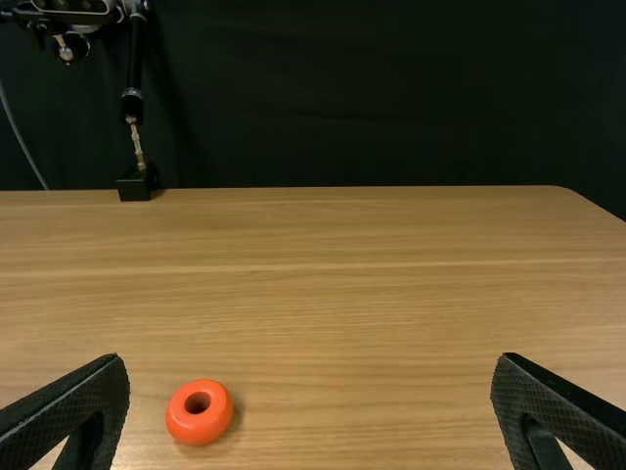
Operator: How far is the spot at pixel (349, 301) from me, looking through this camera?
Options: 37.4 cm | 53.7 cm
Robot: 37.4 cm
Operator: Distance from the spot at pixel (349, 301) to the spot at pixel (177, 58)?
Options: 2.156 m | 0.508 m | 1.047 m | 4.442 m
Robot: 0.508 m
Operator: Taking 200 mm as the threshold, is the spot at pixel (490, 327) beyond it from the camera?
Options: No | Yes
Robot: Yes
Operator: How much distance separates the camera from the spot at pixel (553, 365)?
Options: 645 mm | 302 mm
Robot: 302 mm
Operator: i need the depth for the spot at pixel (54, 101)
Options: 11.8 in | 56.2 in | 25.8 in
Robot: 25.8 in
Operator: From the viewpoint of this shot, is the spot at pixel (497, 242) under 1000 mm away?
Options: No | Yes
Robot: Yes
